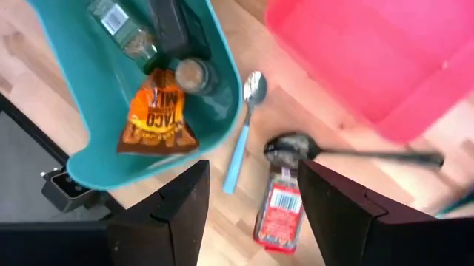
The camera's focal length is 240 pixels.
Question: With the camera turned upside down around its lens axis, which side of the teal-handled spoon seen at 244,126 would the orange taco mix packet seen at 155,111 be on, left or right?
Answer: Right.

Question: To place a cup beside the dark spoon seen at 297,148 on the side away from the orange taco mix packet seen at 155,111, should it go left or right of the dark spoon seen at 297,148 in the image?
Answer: Right.

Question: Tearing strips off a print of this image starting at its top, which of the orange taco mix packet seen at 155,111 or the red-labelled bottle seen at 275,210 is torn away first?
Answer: The orange taco mix packet.

